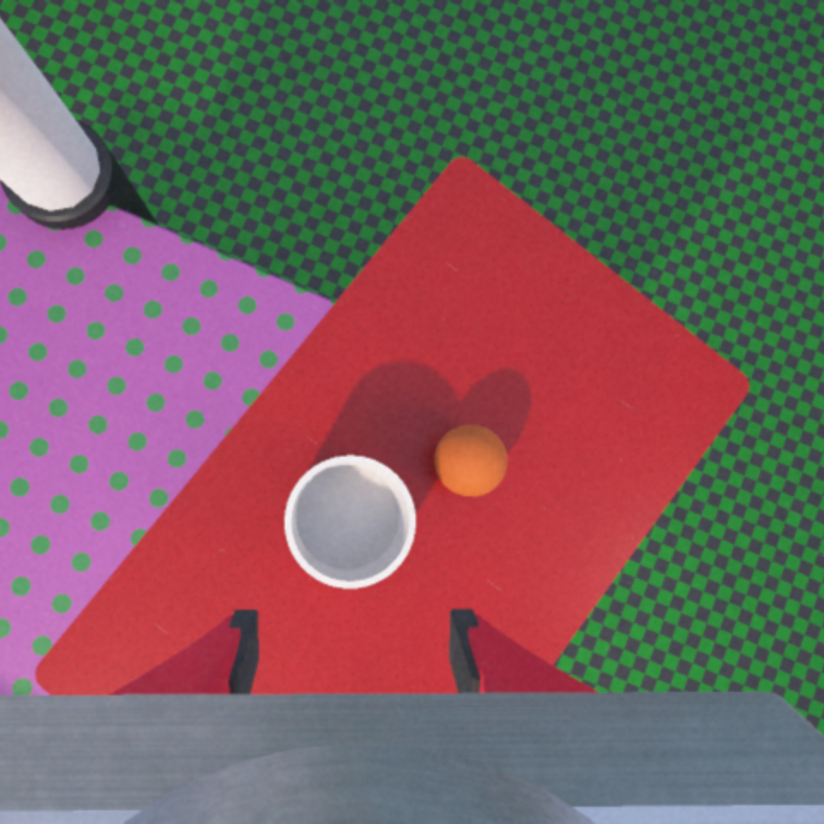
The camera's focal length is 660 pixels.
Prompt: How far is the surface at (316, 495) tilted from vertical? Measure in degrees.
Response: roughly 89°

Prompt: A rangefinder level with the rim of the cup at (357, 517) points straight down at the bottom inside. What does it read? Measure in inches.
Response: roughly 2.3 inches

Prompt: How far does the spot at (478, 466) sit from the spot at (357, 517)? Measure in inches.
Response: roughly 4.2 inches

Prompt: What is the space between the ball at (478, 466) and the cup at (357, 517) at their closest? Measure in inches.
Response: roughly 1.3 inches

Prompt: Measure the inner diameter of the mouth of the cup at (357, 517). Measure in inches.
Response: roughly 3.3 inches

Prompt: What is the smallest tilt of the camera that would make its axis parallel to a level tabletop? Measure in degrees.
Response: roughly 81°

